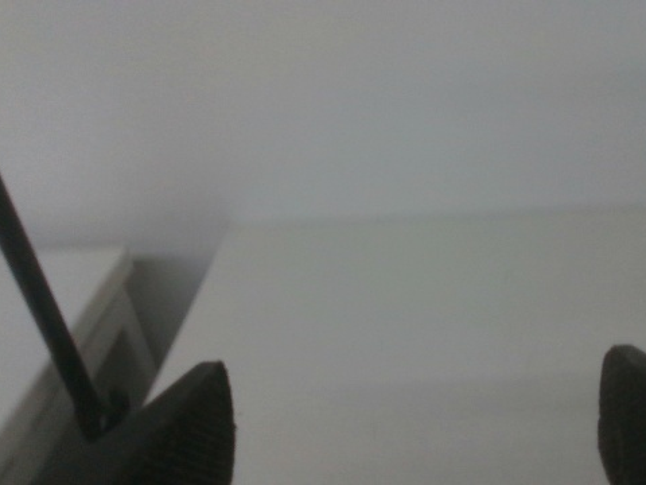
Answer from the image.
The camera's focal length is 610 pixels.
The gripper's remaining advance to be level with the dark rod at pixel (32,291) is 31 cm.
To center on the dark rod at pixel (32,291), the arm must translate left.
